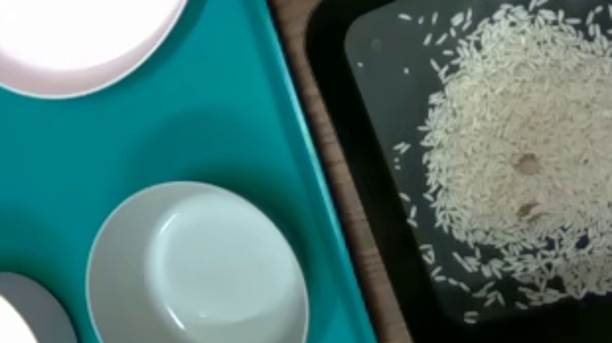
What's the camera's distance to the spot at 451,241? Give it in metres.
It's about 0.327 m away.
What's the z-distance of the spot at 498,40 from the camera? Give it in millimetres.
Maybe 307 mm.
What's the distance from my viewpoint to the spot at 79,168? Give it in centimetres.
37.7 cm, roughly.
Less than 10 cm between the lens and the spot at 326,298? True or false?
false
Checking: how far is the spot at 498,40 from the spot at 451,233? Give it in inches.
Roughly 3.8 in in a straight line.
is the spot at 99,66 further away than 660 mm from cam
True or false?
false
